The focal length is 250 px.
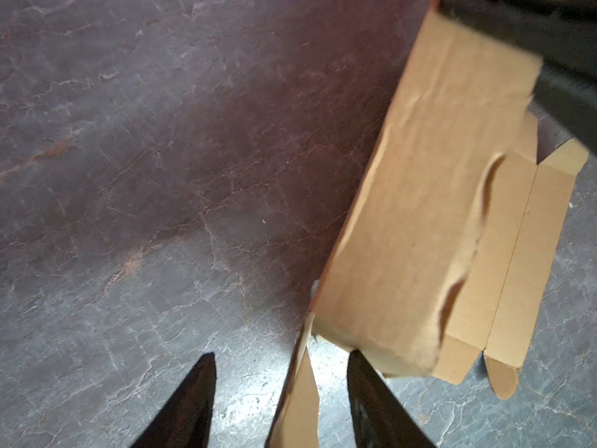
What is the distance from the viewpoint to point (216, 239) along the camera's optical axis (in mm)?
207

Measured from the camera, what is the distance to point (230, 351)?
204 mm

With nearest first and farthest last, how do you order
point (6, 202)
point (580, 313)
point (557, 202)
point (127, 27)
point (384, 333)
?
point (384, 333) → point (6, 202) → point (127, 27) → point (557, 202) → point (580, 313)

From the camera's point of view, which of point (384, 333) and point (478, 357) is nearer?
point (384, 333)

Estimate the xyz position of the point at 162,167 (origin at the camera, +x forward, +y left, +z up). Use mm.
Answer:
(200, 112, 43)

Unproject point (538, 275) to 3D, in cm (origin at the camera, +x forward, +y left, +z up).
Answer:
(26.8, -23.7, -4.7)

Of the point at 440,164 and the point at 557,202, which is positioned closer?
the point at 440,164

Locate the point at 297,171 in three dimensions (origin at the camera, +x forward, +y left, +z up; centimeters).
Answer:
(22.8, 0.2, 4.5)

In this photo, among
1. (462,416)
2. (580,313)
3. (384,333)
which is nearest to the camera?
(384,333)

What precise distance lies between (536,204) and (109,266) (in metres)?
0.396

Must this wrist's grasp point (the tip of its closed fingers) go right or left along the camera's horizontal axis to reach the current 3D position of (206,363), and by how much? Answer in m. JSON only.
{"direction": "left", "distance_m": 0.024}

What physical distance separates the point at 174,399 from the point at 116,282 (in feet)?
0.519

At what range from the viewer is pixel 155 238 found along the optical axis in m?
0.195

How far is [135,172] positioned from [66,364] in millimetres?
143

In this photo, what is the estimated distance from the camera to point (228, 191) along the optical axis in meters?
0.211

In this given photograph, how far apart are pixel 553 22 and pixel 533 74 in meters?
0.014

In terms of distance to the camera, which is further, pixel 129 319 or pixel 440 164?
pixel 129 319

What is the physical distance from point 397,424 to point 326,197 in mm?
182

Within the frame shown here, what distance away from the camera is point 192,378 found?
0.078 metres

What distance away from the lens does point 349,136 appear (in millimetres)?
242

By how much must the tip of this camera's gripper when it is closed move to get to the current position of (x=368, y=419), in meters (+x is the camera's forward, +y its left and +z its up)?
(-0.018, -0.028, -0.004)

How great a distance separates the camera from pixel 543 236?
27.1cm

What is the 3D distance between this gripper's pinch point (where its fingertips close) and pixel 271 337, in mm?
126

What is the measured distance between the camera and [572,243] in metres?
0.300

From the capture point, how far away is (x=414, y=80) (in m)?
0.090

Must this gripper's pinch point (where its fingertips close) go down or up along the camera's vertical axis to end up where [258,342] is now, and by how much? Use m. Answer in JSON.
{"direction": "down", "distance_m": 0.042}

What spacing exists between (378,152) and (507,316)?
0.265 metres
